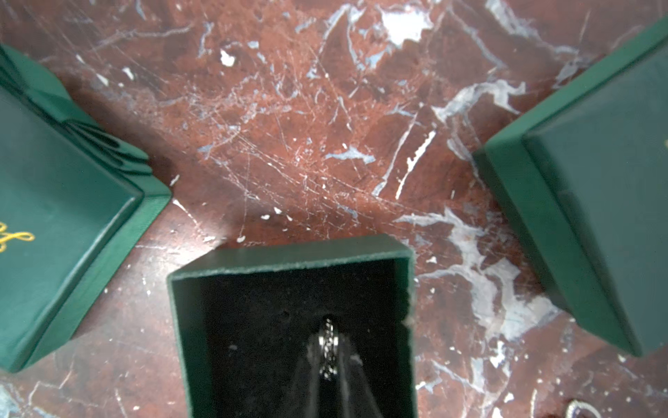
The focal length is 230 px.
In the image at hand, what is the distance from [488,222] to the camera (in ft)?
0.365

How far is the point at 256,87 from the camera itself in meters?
0.103

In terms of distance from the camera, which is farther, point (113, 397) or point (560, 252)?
point (113, 397)

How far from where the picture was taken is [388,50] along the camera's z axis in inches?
4.06

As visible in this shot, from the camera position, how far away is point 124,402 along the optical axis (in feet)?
0.371

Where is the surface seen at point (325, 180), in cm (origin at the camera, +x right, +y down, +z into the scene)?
(-0.1, -1.2, 10.7)

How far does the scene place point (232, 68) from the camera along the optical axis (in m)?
0.102

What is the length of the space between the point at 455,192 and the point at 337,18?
0.089 meters

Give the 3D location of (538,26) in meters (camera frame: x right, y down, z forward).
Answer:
(0.094, -0.076, 0.104)

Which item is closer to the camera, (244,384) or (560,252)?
(560,252)

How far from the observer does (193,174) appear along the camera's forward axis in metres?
0.105

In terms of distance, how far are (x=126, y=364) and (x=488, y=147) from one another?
18.3 cm

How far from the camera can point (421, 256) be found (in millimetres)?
112

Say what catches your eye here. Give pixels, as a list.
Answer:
- thin silvery patterned metal hoop [327,331]

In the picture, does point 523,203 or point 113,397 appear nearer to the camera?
point 523,203

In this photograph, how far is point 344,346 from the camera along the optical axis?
0.084m

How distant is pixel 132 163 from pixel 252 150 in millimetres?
46

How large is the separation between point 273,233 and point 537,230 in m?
0.107
